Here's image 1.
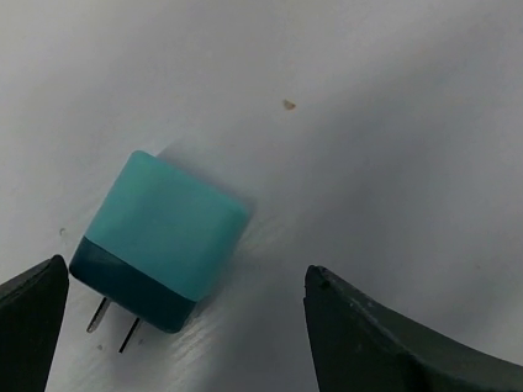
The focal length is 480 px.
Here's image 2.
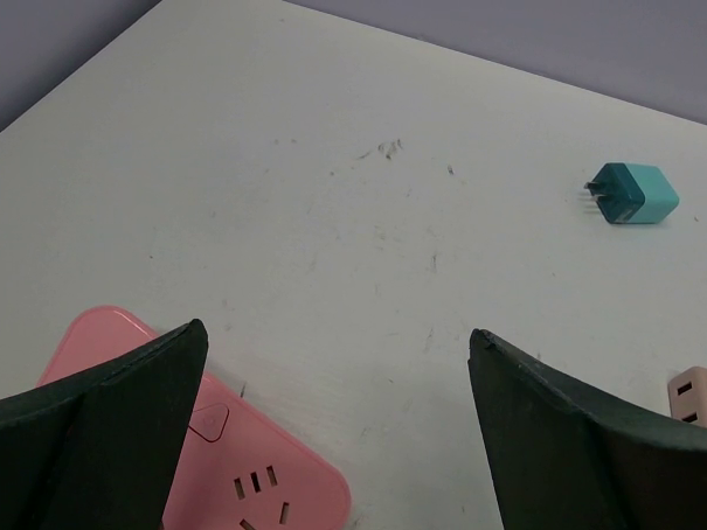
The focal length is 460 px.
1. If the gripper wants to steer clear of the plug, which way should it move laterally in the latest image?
Left.
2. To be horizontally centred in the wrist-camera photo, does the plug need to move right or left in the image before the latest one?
Right.
